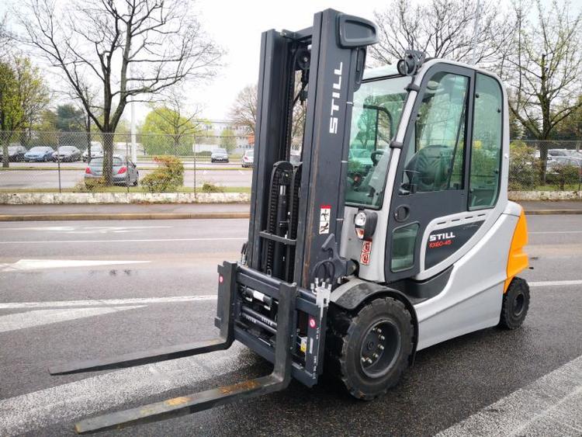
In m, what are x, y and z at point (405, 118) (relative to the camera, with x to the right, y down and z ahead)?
(0.89, -0.78, 3.62)

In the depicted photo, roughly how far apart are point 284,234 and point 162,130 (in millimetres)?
55231

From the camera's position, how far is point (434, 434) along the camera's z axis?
10.4 feet

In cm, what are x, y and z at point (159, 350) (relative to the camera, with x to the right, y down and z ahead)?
(-106, 107, 376)

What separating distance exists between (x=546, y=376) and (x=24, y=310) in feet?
18.4

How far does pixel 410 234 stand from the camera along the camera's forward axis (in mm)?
3916

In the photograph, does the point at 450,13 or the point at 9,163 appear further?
the point at 450,13

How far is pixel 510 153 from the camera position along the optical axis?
19781 millimetres

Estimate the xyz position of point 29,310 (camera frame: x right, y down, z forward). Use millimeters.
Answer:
(-3082, 1090, 5492)

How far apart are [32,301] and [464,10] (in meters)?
22.3

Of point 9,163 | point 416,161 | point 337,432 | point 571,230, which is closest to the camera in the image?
point 337,432

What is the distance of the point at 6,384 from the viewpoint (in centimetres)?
372

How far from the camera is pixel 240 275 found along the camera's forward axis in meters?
3.85

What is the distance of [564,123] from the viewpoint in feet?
81.2

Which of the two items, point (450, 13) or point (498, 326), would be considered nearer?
point (498, 326)

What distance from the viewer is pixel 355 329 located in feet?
10.9

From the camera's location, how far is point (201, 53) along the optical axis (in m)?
19.1

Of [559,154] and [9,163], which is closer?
[9,163]

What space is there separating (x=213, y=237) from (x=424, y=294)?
289 inches

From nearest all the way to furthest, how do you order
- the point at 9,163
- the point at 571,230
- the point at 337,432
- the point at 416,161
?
the point at 337,432 < the point at 416,161 < the point at 571,230 < the point at 9,163

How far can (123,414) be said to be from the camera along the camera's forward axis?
9.12 ft

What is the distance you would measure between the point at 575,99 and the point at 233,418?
24.8 meters

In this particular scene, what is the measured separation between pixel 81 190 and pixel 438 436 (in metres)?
15.8
